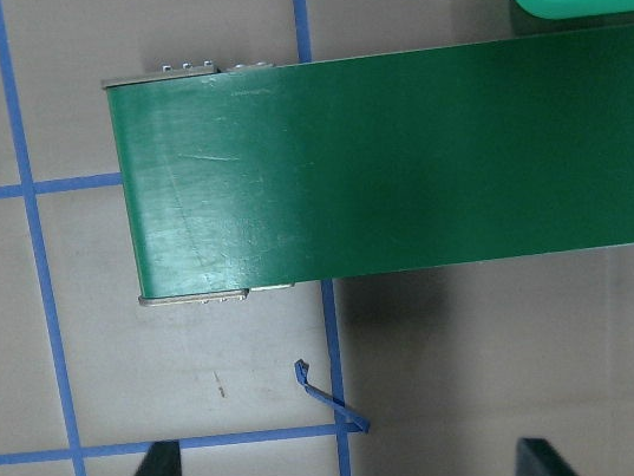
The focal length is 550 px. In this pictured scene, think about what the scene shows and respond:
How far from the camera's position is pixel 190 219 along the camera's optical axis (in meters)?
0.383

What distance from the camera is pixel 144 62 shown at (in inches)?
17.22

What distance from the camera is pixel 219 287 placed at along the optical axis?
0.390 metres

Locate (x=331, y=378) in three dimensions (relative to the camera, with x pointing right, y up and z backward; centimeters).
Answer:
(1.2, -12.3, -47.7)

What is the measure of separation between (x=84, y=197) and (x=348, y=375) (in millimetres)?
271

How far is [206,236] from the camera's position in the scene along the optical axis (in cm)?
38.5

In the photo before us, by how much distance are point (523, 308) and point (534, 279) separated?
0.027 metres

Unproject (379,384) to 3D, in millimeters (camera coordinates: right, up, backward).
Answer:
(55, -129, -478)

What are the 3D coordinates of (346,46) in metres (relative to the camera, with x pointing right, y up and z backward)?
(0.023, 0.152, -0.437)

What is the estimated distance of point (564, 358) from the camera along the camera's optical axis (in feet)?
1.556

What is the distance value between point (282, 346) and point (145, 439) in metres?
0.152

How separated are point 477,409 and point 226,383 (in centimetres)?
22.3

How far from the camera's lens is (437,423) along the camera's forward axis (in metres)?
0.484

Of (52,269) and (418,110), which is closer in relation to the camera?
(418,110)

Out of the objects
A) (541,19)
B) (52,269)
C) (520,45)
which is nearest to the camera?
(520,45)

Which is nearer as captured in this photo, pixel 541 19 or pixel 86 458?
pixel 541 19

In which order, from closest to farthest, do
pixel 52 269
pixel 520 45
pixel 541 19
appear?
pixel 520 45 < pixel 541 19 < pixel 52 269

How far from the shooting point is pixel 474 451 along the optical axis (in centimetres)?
48.8

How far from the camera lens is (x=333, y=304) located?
0.467 meters

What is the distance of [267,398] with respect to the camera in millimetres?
480

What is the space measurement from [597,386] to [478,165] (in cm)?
24.6

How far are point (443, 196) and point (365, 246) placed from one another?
64 mm

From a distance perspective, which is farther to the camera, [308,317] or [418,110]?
[308,317]
